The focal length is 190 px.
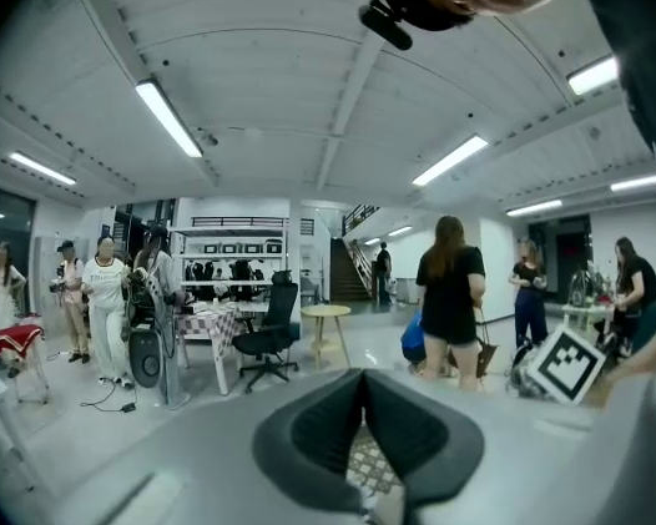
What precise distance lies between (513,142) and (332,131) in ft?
7.450

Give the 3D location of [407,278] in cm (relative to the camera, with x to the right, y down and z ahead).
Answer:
(223.9, 44.9, 500.2)

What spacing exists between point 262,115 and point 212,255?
6.693 ft

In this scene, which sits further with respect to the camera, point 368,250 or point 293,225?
point 368,250

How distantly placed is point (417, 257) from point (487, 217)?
2.071m

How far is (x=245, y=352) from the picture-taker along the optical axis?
5.251 ft

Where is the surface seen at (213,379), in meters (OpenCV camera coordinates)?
(-1.277, 1.228, 1.708)

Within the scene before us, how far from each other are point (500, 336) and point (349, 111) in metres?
4.099

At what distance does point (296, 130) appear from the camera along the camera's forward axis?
2074 millimetres

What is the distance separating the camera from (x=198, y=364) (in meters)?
2.007

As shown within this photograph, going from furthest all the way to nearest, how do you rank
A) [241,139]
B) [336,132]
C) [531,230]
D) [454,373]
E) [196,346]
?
1. [531,230]
2. [196,346]
3. [241,139]
4. [336,132]
5. [454,373]

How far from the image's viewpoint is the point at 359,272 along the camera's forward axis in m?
5.240

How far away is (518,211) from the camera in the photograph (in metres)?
2.730

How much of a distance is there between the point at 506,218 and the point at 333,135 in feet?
15.082

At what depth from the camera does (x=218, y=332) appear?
146.4 cm

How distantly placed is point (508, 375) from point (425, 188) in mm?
3327

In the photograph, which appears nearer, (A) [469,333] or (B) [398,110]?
(A) [469,333]

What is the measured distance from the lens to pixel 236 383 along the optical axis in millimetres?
1672

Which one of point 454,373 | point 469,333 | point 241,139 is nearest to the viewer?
point 469,333

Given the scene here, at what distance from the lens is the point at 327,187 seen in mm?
3552

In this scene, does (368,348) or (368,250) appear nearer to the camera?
(368,348)

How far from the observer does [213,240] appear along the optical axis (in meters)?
3.121

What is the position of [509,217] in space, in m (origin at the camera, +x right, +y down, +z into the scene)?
(4.524, -1.256, 3.424)
